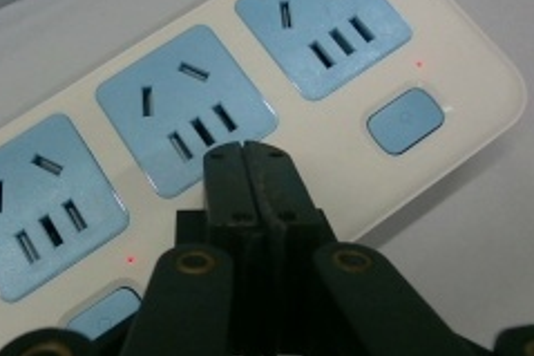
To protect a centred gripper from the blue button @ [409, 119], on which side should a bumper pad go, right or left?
right

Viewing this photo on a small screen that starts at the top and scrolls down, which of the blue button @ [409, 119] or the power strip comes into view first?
the power strip

